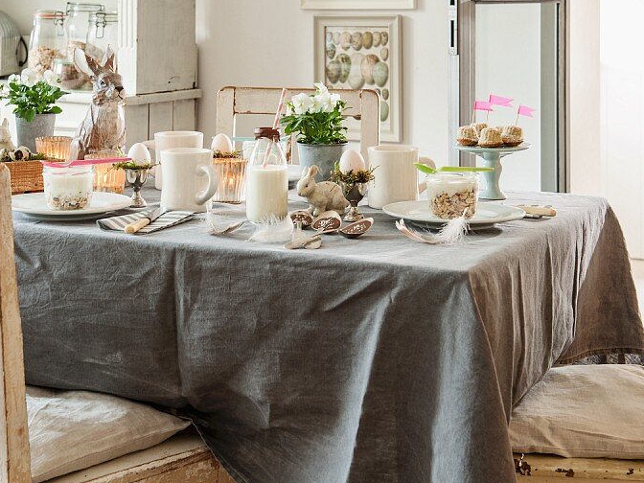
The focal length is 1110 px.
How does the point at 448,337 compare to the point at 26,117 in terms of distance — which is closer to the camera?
the point at 448,337

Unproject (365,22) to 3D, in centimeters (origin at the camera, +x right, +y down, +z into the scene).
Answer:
(15, -74, 374)

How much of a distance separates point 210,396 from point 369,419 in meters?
0.27

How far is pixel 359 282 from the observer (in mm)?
1461

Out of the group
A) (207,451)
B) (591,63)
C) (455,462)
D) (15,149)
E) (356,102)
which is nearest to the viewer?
(455,462)

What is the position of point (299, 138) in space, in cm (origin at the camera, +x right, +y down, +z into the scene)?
(-4, -19, 205)

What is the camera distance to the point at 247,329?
1540mm

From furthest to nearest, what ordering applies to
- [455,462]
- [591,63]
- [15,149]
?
[591,63] > [15,149] > [455,462]

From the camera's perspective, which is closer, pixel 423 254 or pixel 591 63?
pixel 423 254

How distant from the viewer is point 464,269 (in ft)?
4.65

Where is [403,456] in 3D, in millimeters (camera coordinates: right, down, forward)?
(109, 286, 1475)

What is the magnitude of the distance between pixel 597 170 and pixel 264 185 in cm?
244

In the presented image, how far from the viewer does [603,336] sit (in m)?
2.10

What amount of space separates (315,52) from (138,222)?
7.46ft

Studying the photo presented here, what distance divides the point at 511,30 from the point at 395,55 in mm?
406

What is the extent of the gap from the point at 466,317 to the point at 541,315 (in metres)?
0.38

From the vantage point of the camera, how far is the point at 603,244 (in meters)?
2.10

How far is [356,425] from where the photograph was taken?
1.48m

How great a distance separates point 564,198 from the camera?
6.80ft

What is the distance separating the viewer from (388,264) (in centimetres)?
145

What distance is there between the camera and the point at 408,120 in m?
3.74

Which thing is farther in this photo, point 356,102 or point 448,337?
point 356,102

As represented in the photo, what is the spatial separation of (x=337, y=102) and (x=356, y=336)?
2.23ft
